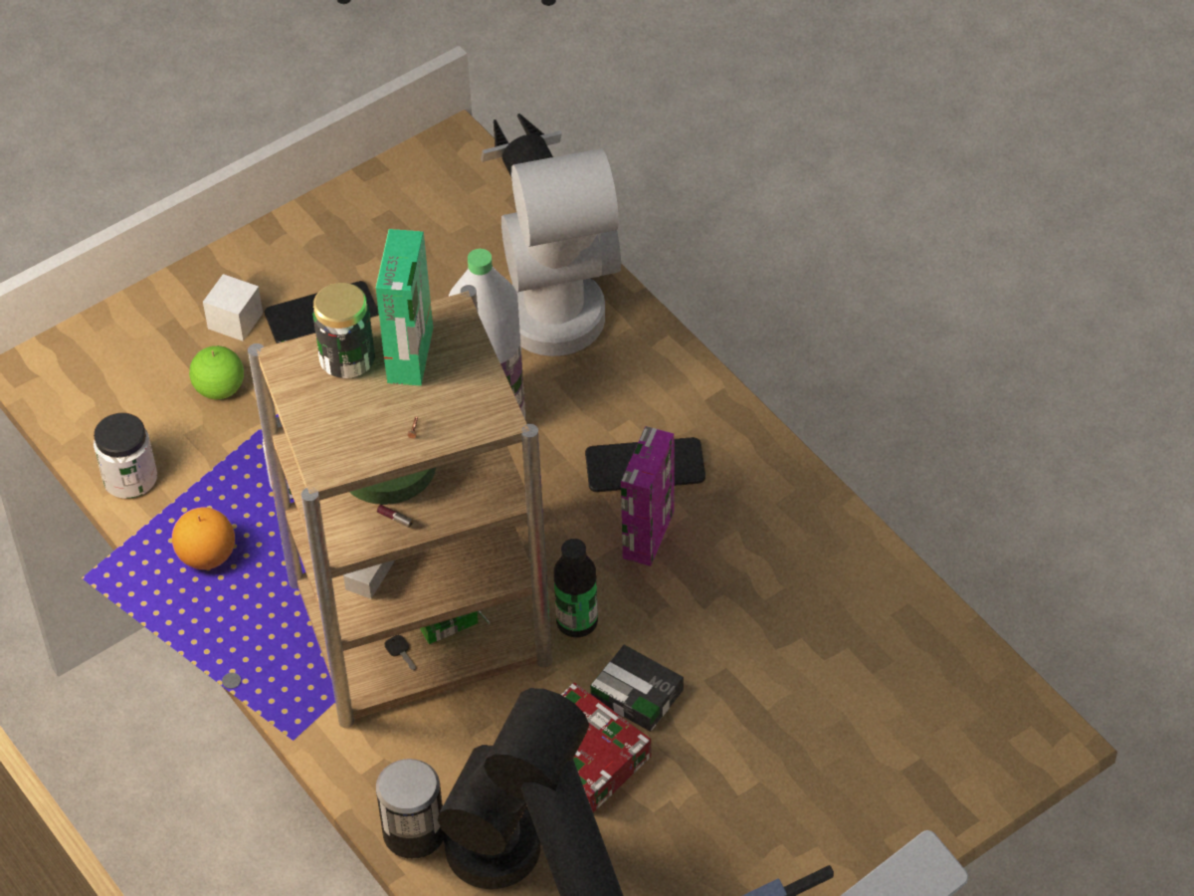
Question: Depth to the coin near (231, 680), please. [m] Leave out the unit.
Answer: 3.59

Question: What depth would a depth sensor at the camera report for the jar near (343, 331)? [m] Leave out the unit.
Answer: 3.23

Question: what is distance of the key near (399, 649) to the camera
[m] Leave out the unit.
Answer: 3.59

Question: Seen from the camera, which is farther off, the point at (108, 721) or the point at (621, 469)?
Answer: point at (108, 721)

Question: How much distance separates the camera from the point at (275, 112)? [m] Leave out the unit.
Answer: 5.24

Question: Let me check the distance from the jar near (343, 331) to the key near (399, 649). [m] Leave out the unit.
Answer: 0.52

